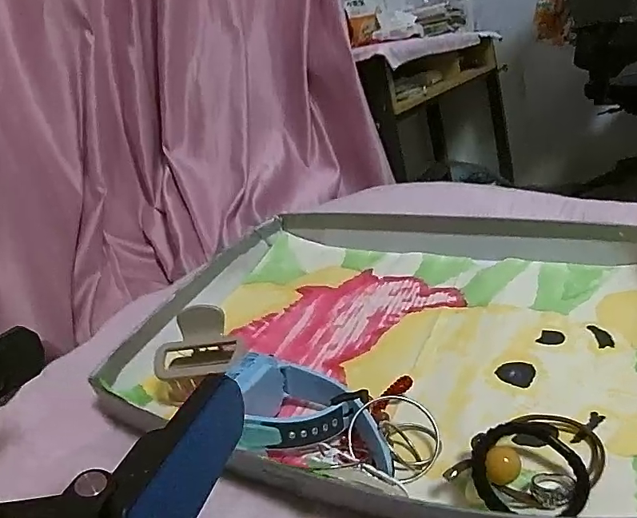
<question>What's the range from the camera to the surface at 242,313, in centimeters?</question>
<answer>~37.9 centimeters</answer>
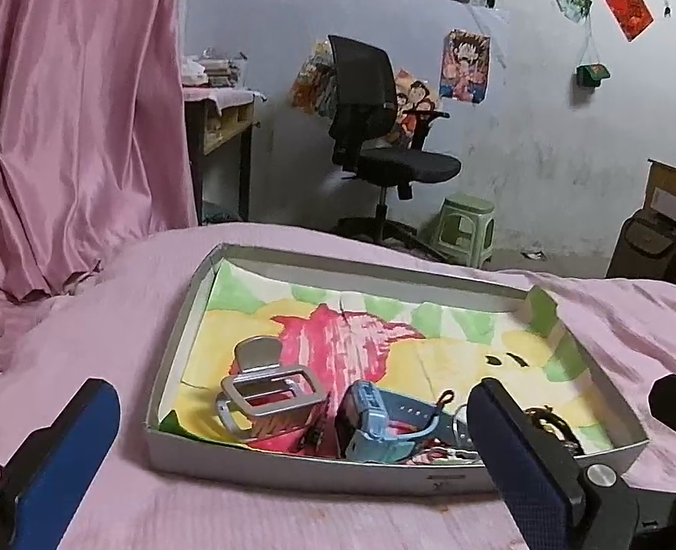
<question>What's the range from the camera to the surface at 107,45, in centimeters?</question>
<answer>~77.4 centimeters</answer>
